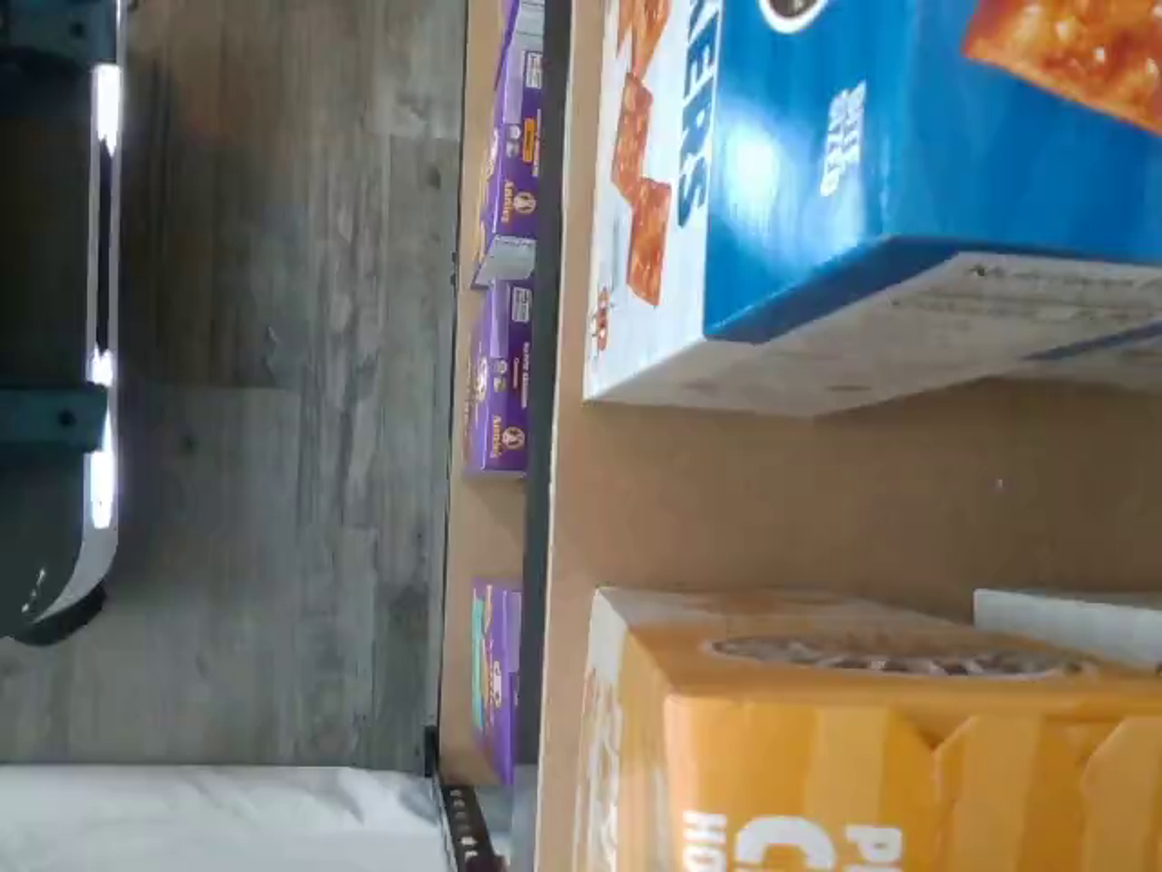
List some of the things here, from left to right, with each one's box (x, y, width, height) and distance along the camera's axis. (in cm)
white cloth: [0, 767, 448, 105]; 93.5 cm
black metal cart: [0, 0, 122, 645]; 67.4 cm
purple box: [465, 282, 67, 194]; 78.2 cm
purple box: [472, 580, 49, 205]; 81.6 cm
purple box: [474, 4, 69, 283]; 79.2 cm
blue cracker box: [585, 0, 577, 416]; 15.7 cm
white box: [975, 589, 187, 80]; 27.8 cm

